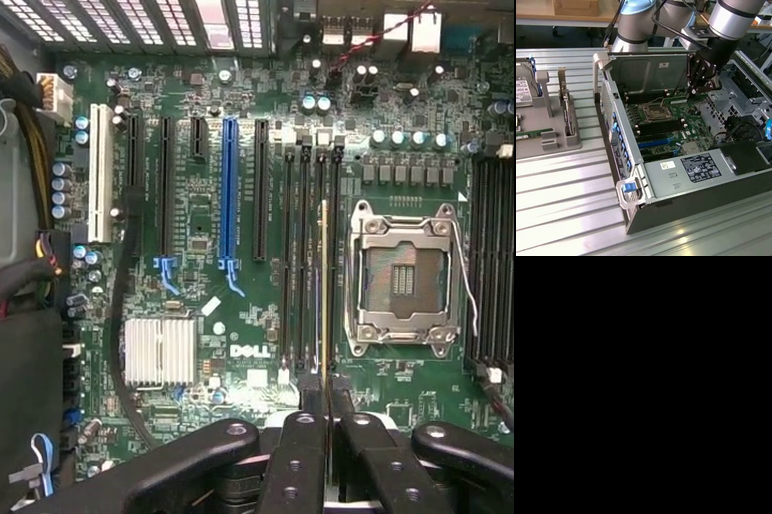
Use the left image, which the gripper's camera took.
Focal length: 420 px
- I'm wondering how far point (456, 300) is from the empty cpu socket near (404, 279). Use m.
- Roughly 0.038 meters.
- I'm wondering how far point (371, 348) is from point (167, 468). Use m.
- Roughly 0.214 meters.
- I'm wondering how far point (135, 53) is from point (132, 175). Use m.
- Roughly 0.080 meters.
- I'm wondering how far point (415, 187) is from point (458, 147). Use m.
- Roughly 0.040 meters.
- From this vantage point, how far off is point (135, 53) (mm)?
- Roughly 281 millimeters.
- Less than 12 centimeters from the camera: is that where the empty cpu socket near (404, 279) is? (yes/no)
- No.
